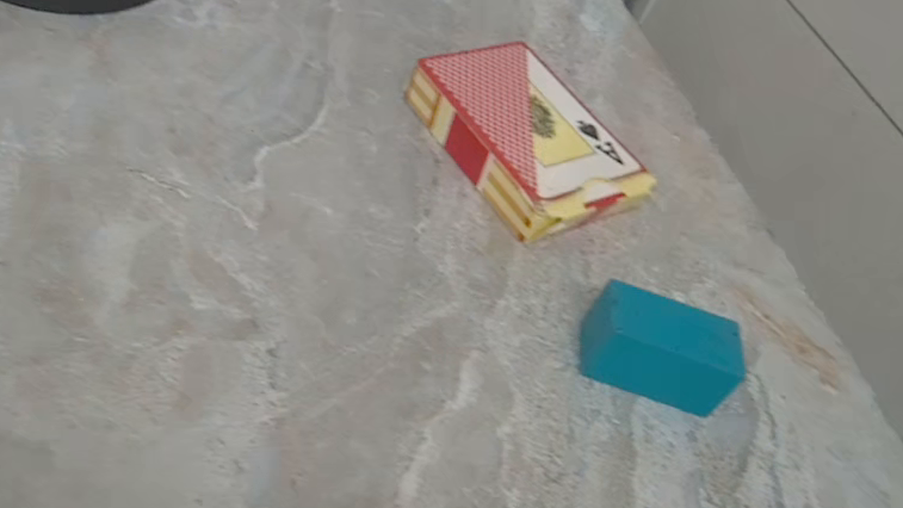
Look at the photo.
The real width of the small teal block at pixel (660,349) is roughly 0.035 m.
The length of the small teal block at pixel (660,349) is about 0.058 m.
